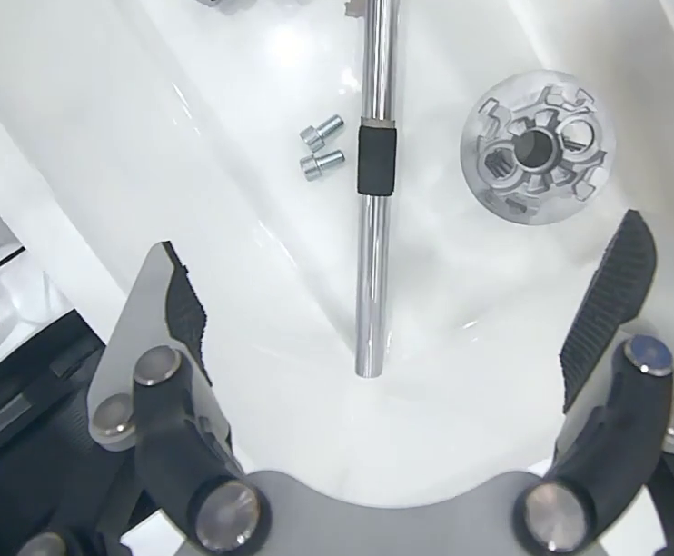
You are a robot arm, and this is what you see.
- Give me the range from the camera to the long steel rod at <375, 82>. Use inches. Format: JSON
- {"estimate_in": 8}
- Where in the image do you see the toothed hub, and how far from the camera (in inches)? Format: JSON
- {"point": [538, 157], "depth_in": 6}
